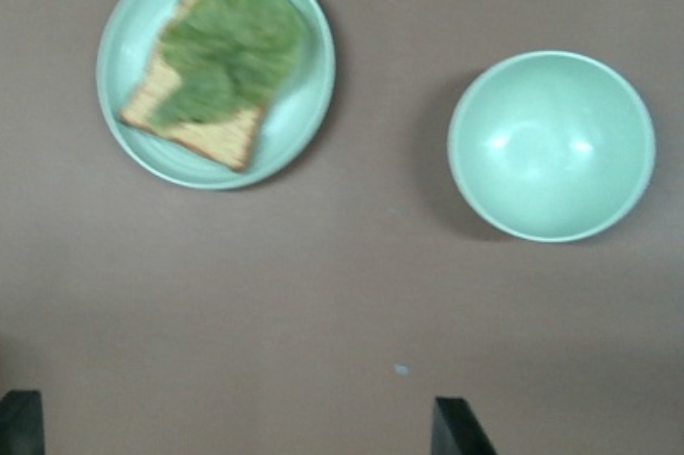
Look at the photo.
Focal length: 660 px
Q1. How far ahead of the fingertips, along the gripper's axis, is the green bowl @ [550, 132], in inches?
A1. 13.5in

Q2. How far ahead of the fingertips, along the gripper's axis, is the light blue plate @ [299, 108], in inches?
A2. 15.0in

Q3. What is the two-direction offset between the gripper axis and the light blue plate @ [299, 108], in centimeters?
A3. Right: 2.5cm; up: 9.0cm

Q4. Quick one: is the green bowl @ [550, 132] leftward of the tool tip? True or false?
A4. False

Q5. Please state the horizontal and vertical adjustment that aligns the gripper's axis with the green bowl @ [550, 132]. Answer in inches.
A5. Right: 8.4in; up: 2.8in

